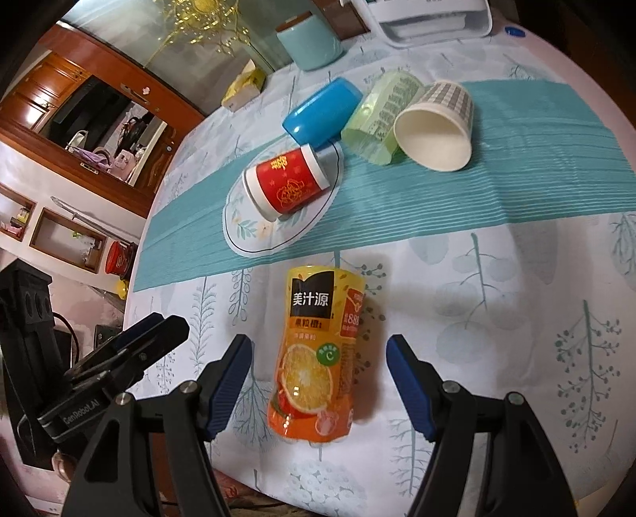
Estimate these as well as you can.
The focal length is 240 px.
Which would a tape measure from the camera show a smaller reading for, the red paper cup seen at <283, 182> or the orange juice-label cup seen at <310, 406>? The orange juice-label cup.
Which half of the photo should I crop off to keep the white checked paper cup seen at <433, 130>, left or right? Left.
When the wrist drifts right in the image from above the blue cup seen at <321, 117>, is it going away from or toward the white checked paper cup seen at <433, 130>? Toward.
